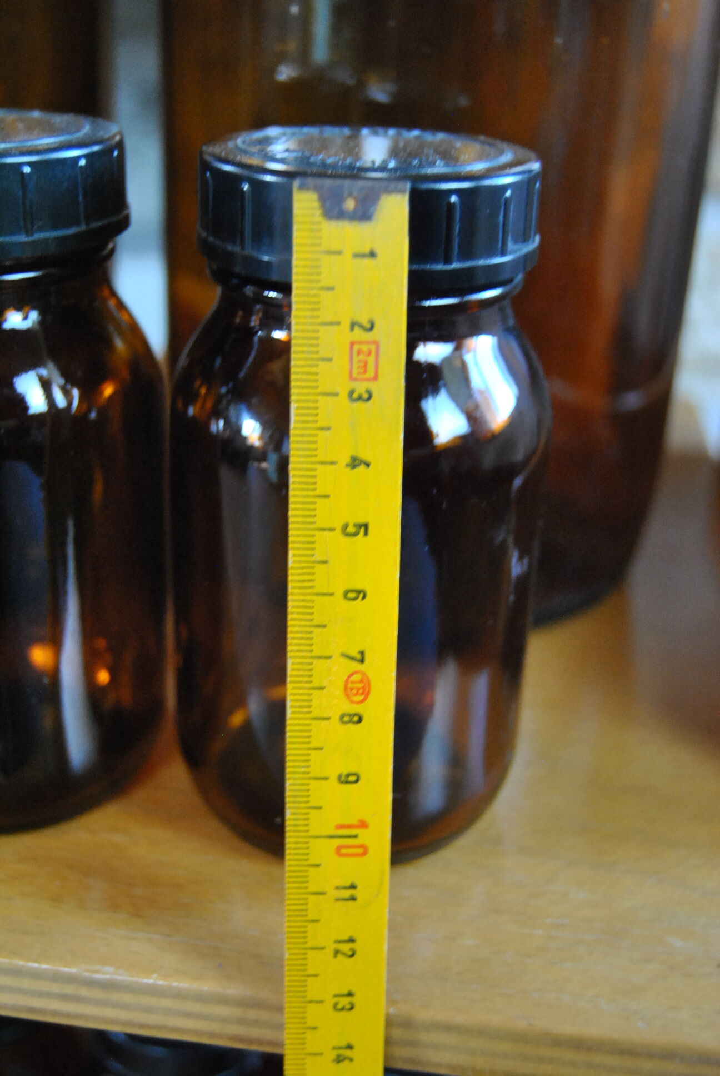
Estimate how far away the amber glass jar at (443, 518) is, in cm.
23.8
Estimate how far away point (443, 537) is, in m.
0.206
